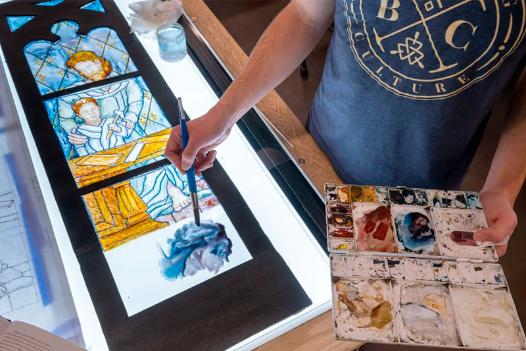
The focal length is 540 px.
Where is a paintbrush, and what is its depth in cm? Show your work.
Location: (191, 168)
Endpoints: (179, 97), (198, 225)
Size in the image = √((198 - 179)² + (225 - 97)²) = 129 px
Real size ≈ 21.3 cm
Depth = focal length · real size / size in the image = 540 · 21.3 / 129 = 89.2 cm
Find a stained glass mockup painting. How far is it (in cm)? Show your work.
Location: (162, 236)
Endpoints: (89, 213), (250, 259)
Size in the image = √((250 - 89)² + (259 - 213)²) = 167 px
Real size ≈ 27.4 cm
Depth = focal length · real size / size in the image = 540 · 27.4 / 167 = 88.6 cm
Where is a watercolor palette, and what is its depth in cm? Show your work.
Location: (405, 222)
Endpoints: (327, 214), (486, 226)
Size in the image = √((486 - 327)² + (226 - 214)²) = 159 px
Real size ≈ 22.8 cm
Depth = focal length · real size / size in the image = 540 · 22.8 / 159 = 77.4 cm
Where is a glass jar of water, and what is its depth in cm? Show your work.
Location: (171, 41)
Endpoints: (168, 23), (174, 61)
Size in the image = √((174 - 168)² + (61 - 23)²) = 38 px
Real size ≈ 8.0 cm
Depth = focal length · real size / size in the image = 540 · 8.0 / 38 = 113.7 cm
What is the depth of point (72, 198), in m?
0.911
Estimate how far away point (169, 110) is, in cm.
103.8
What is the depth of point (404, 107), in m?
0.841
